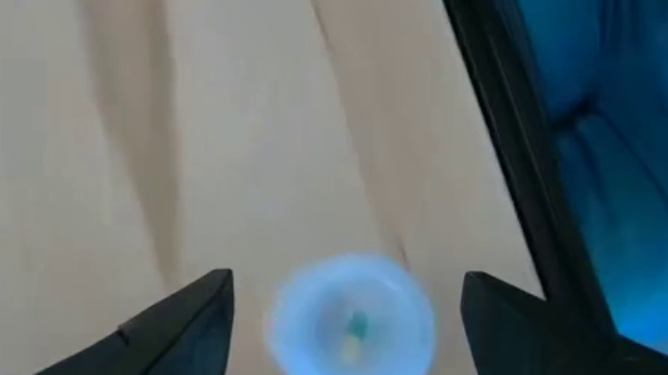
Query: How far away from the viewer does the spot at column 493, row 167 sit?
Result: 18.4 centimetres
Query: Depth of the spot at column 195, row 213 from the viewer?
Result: 15.9 centimetres
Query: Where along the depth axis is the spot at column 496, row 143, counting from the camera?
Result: 18.8 centimetres
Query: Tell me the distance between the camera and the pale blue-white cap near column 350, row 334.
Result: 15.9 centimetres
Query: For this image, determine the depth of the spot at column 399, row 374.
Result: 15.9 centimetres
